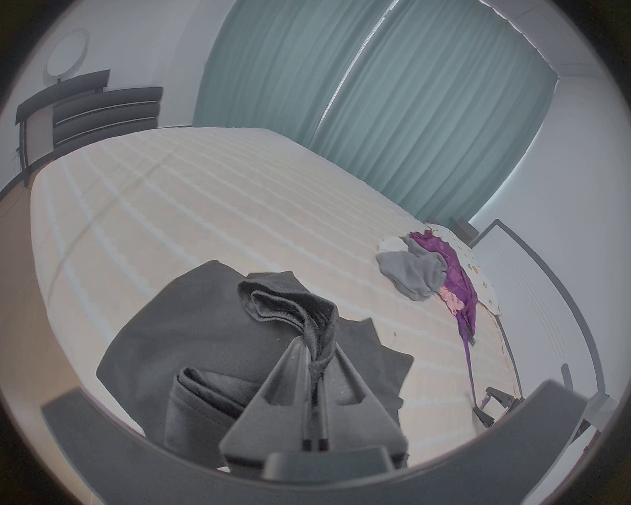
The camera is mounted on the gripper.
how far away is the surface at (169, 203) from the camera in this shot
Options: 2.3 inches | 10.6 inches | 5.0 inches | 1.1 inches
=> 10.6 inches
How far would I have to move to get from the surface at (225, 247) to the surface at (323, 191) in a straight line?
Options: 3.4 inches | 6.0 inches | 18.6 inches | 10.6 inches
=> 18.6 inches
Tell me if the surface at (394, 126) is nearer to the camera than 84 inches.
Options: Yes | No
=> Yes
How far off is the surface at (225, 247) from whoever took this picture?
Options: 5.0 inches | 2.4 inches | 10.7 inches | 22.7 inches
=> 10.7 inches
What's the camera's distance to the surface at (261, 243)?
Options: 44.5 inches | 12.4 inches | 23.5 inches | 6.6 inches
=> 12.4 inches
